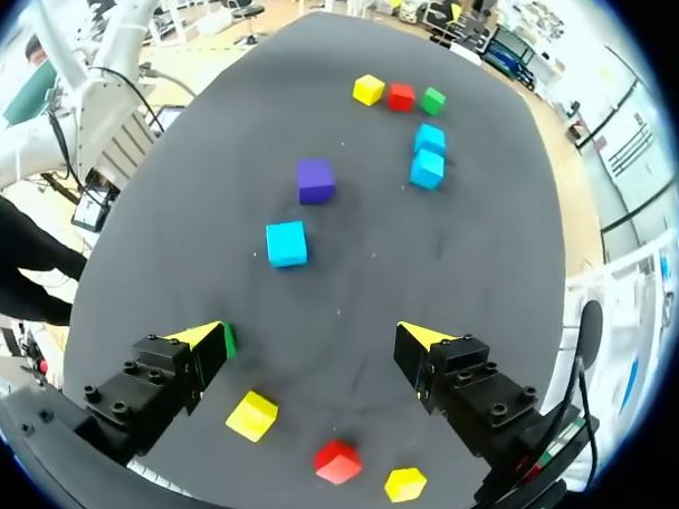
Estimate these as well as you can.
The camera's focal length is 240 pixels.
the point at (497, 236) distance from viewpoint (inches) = 10.1
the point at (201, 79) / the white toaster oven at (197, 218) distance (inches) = Can't see any white toaster oven.
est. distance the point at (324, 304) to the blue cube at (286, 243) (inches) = 2.5
